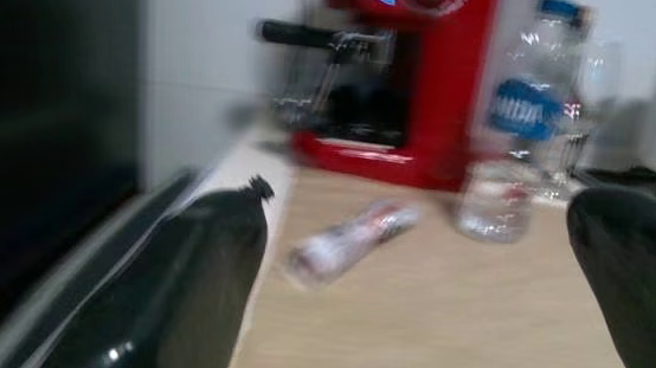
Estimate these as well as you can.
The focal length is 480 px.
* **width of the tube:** 3 cm
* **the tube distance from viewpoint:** 35 cm
